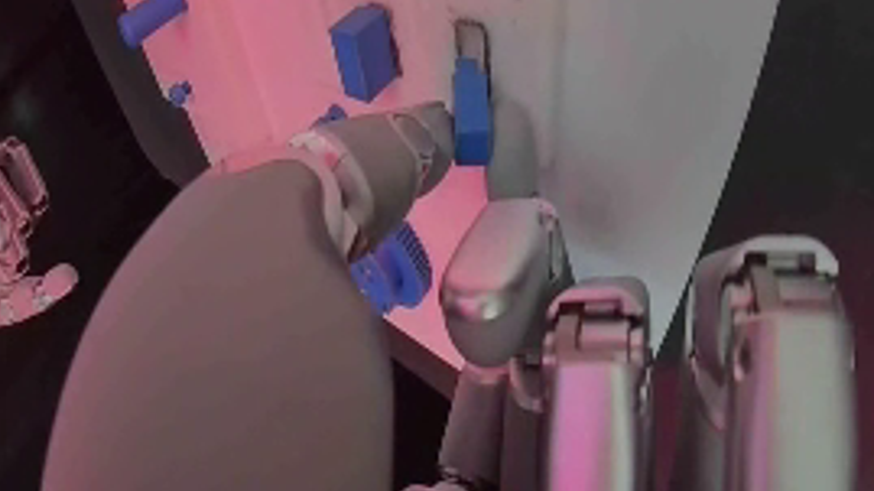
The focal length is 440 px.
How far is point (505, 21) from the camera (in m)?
0.112
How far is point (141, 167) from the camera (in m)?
0.970
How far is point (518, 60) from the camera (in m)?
0.116
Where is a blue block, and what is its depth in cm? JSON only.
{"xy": [365, 40], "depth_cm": 12.8}
